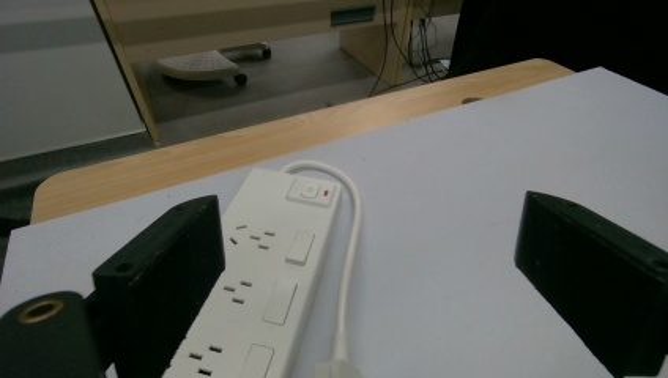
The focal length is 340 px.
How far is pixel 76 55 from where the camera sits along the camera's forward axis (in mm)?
1082

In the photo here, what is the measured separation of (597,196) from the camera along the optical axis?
1.110 ft

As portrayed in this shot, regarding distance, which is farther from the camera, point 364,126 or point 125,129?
point 125,129

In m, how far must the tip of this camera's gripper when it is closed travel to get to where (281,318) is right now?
0.129

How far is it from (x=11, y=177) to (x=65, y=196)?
1.234 meters

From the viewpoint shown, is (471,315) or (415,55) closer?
(471,315)

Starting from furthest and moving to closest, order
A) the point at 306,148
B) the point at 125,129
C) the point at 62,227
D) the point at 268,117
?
the point at 268,117 → the point at 125,129 → the point at 306,148 → the point at 62,227

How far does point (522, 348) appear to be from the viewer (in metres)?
0.228

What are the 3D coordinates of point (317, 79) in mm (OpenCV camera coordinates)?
(-89, -575, 1789)

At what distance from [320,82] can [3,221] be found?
1352 mm

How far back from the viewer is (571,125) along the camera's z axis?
0.428 m

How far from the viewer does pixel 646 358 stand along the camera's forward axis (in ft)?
0.208

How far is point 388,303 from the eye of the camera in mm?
249

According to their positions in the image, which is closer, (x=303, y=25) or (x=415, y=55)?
(x=303, y=25)

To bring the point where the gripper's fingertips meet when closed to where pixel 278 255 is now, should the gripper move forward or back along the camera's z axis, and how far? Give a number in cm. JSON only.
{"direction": "forward", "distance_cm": 13.2}

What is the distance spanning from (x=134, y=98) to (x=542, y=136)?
1.320 meters

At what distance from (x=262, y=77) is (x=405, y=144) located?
61.78 inches

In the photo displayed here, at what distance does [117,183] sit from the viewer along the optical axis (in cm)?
35.7

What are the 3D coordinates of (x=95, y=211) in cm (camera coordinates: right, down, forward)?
(-21.1, 2.0, 30.0)

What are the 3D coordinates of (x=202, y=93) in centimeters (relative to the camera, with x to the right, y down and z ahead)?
(-64.2, -46.5, 165.8)

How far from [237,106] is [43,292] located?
1.434 metres

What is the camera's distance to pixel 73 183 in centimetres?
35.4

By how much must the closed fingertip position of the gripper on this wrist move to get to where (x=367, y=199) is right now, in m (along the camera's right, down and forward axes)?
(0.022, 0.002, 0.210)

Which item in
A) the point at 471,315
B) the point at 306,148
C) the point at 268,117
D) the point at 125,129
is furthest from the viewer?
the point at 268,117

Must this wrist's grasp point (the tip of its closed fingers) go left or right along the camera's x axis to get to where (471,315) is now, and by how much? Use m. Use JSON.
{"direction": "right", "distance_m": 0.089}

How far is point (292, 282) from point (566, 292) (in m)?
0.175

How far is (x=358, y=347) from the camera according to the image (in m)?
0.226
